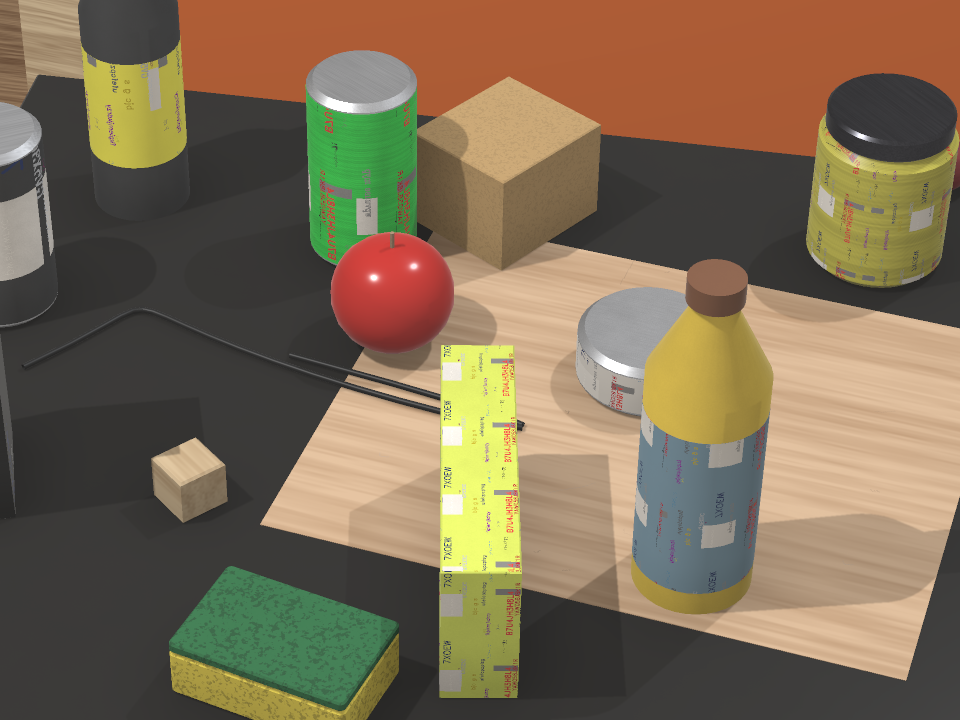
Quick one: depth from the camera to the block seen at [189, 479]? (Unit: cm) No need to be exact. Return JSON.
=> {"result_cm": 144}
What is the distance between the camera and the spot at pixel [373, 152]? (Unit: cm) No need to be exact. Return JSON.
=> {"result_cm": 158}
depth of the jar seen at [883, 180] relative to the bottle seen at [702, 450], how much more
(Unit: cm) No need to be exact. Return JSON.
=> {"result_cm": 24}
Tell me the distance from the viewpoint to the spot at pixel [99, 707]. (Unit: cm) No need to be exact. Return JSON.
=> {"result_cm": 135}
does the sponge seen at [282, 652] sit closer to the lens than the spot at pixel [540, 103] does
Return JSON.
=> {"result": true}
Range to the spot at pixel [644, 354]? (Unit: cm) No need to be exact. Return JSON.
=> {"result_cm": 152}
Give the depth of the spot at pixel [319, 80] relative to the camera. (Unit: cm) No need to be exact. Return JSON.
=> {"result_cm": 158}
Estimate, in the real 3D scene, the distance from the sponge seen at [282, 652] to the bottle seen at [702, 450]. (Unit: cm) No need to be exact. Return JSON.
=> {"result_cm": 23}
